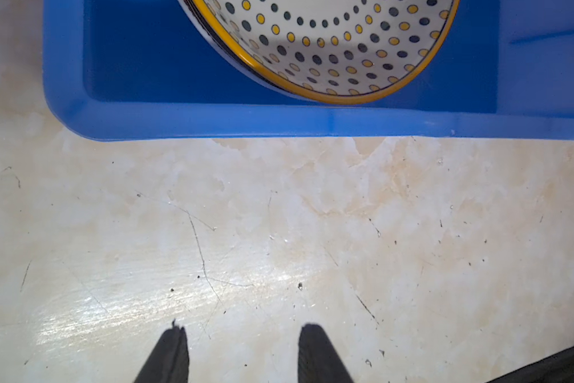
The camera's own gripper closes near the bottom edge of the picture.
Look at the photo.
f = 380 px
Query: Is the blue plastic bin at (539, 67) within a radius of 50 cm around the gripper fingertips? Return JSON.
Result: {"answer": true}
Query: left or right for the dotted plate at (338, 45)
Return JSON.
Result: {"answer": "right"}
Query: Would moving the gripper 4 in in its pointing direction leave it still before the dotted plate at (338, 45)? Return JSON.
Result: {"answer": true}
